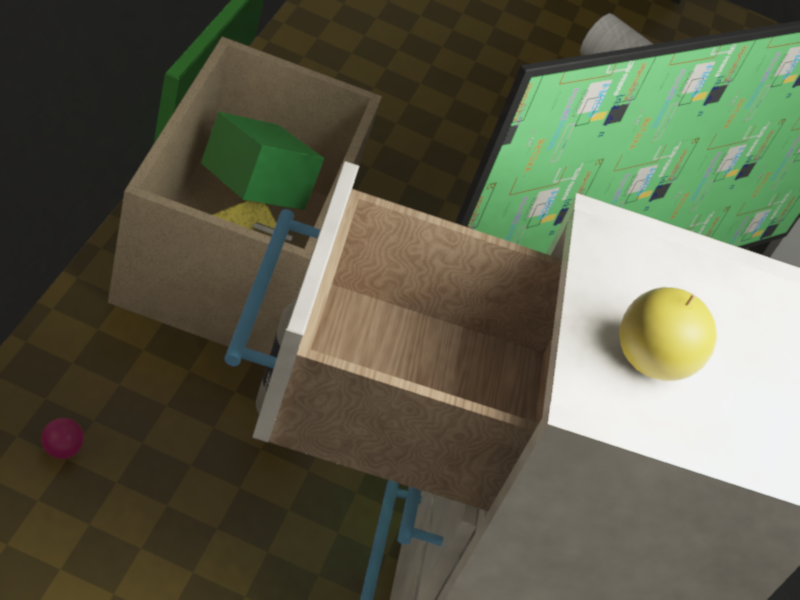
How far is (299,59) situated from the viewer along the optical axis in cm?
176.2

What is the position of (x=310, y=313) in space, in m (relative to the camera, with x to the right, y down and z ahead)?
(-0.063, 0.009, 0.877)

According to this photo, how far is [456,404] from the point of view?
2.812 ft

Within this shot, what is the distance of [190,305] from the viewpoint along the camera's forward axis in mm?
1345

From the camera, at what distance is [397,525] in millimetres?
1278

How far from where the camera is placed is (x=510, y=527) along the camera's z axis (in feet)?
2.93

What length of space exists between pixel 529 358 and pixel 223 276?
0.40m

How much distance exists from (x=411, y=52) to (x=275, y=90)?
41.2 cm

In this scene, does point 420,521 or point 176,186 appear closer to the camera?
point 420,521

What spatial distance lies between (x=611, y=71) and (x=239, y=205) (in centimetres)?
48.4

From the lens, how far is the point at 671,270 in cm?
94.6

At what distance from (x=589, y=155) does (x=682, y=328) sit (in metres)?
0.38

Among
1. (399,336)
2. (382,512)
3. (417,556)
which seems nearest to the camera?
(399,336)

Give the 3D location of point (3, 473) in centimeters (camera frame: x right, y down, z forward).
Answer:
(-38.0, 16.6, 119.7)

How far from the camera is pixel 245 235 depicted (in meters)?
1.26

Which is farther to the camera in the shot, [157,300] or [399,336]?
[157,300]

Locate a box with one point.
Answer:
(261, 161)

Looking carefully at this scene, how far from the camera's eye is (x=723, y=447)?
83.6 centimetres
